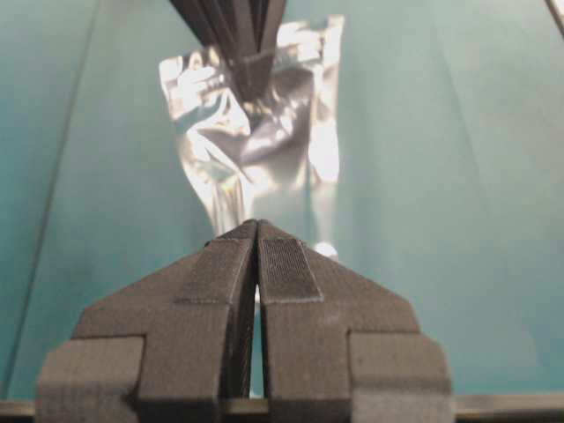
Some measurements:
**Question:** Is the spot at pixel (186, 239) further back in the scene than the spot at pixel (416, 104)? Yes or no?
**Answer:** No

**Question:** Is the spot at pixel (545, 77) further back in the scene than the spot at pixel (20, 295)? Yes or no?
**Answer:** Yes

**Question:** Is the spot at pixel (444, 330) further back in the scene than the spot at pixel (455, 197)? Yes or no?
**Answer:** No

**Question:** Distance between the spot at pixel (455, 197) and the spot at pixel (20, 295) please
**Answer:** roughly 30.7 centimetres

